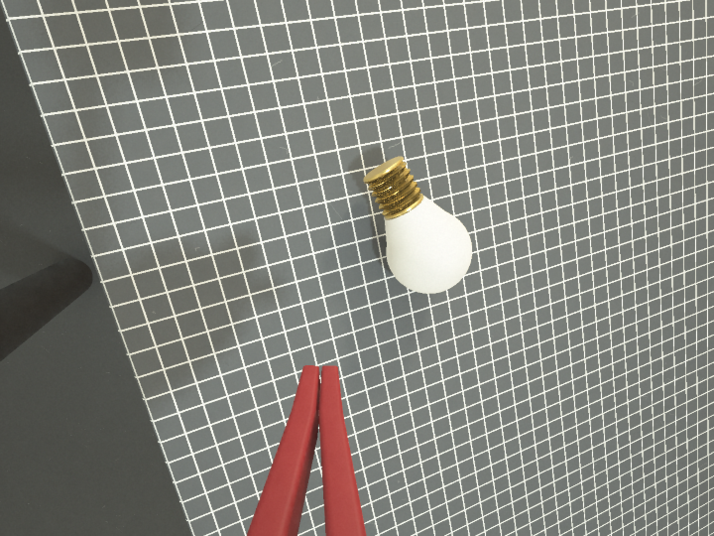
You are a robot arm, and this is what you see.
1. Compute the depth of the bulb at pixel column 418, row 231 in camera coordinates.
Roughly 23.2 cm.
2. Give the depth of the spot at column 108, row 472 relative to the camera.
About 113.5 cm from the camera.
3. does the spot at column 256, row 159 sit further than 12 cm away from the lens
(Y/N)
Y
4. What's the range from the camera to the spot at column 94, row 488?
Around 113.0 cm.
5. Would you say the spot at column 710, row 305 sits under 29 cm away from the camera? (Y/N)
N
